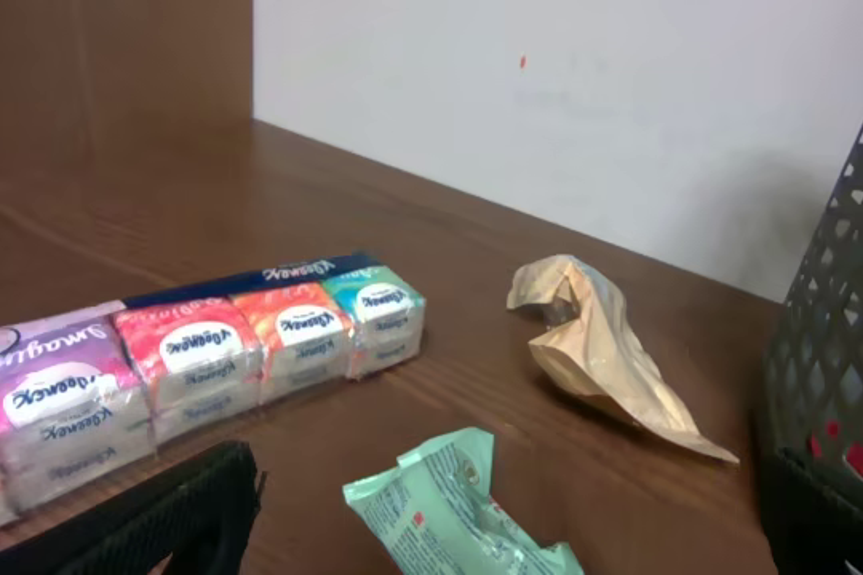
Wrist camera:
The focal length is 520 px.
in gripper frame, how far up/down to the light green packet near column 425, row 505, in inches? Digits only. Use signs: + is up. -4.7
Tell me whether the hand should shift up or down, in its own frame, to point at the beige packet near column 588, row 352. down
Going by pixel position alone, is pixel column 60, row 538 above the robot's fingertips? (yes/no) no
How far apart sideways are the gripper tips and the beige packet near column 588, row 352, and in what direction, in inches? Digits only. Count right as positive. +2.1
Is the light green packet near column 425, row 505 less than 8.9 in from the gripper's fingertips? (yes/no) yes
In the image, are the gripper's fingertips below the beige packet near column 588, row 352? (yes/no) yes
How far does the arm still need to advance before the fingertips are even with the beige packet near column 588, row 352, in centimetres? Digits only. 22.0
